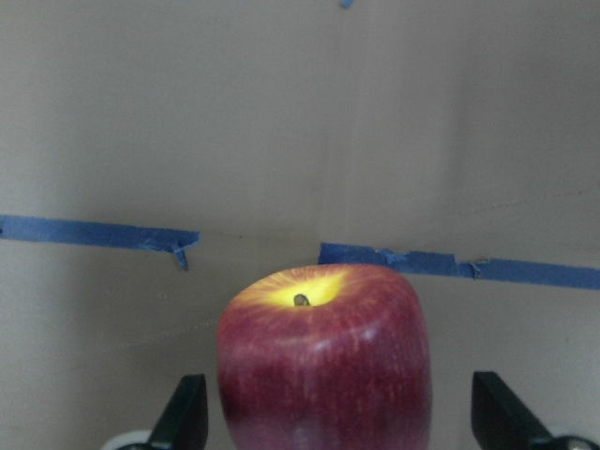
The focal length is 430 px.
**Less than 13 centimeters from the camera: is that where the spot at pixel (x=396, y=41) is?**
Nope.

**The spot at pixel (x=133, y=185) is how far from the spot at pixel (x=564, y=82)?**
18.3 centimeters.

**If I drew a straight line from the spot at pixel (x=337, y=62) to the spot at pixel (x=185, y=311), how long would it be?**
12.2 centimeters.

